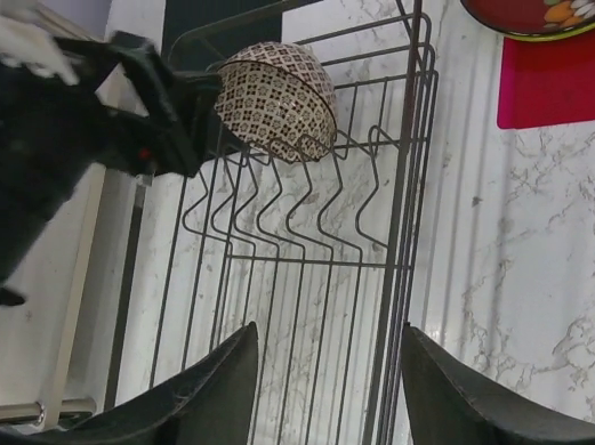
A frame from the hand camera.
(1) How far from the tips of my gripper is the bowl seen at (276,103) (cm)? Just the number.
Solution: 26.4
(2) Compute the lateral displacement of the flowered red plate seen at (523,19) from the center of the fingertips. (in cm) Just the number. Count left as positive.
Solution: -15.0
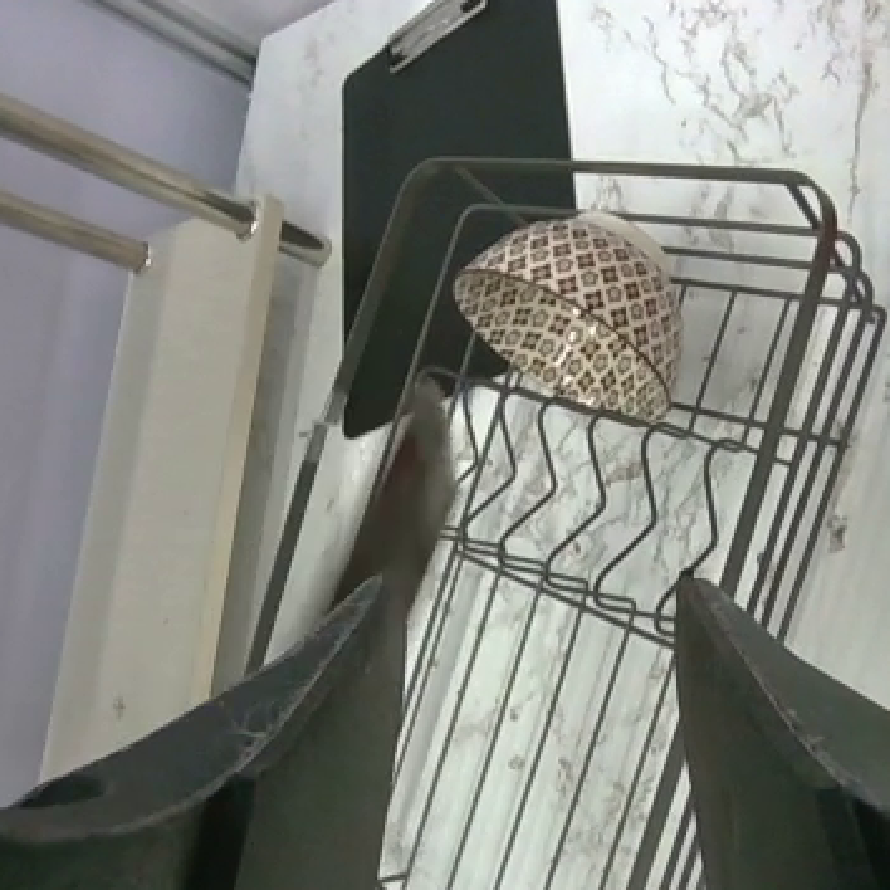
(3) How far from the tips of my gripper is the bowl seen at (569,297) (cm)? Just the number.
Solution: 26.8
